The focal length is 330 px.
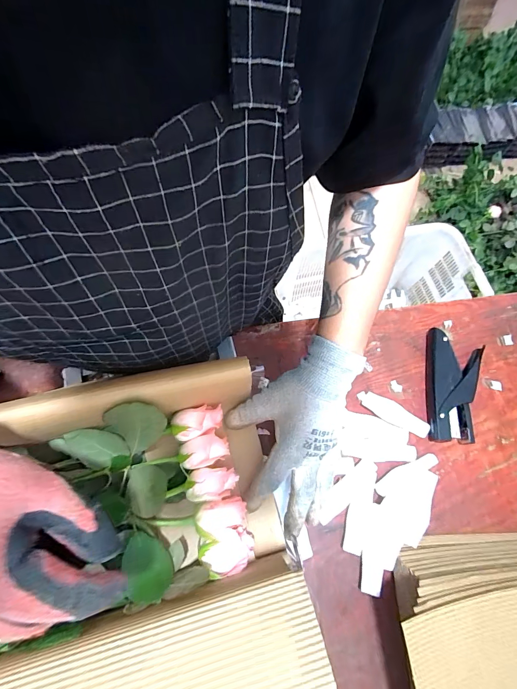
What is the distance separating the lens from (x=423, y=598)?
297 millimetres

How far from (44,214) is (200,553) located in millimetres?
267

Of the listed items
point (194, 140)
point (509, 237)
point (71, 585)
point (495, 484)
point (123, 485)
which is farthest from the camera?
point (509, 237)

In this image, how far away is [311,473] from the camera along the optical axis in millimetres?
305

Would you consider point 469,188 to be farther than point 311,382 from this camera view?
Yes

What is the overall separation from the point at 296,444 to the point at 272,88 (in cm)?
25.0

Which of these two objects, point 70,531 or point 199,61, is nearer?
point 199,61

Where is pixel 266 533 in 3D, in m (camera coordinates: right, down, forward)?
(0.007, 0.178, 0.309)

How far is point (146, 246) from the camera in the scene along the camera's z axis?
0.180 metres

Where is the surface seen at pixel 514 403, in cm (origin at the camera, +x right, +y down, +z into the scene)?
(35.6, 8.3, 45.7)

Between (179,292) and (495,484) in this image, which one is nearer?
(179,292)

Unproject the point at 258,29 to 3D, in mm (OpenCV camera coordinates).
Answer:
(0, -121, 126)

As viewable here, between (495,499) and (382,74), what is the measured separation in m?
0.471

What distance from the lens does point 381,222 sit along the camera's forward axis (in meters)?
0.299

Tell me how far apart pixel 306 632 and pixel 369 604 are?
0.219m

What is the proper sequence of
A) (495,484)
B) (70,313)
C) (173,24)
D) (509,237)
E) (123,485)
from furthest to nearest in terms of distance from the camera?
(509,237)
(495,484)
(123,485)
(70,313)
(173,24)

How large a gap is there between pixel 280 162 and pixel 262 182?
0.013 meters

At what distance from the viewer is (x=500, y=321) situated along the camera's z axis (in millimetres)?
503

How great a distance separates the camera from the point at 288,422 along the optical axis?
0.968 ft

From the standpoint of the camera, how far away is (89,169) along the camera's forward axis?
138mm

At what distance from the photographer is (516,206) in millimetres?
1449

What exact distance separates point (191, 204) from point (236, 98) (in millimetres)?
49

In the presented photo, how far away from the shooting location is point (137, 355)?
27.3cm
